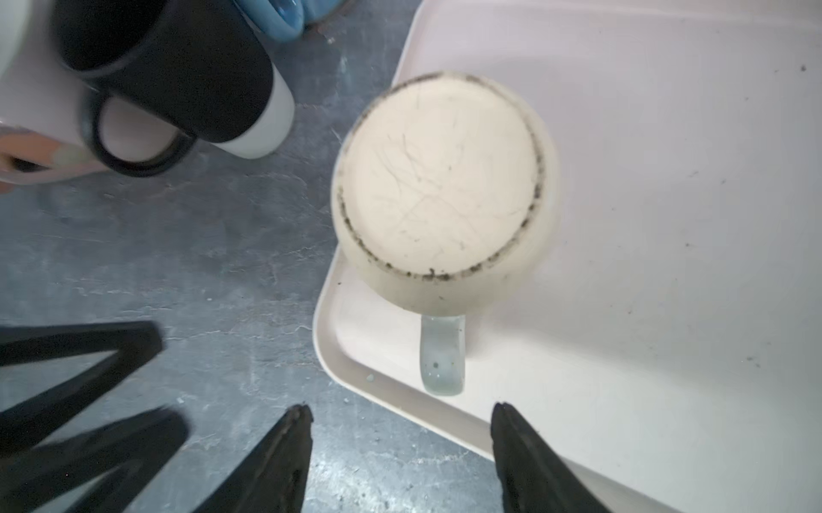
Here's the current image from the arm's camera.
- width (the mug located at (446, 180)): 7.4 centimetres
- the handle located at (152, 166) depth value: 18.8 centimetres
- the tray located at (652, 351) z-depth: 15.1 centimetres
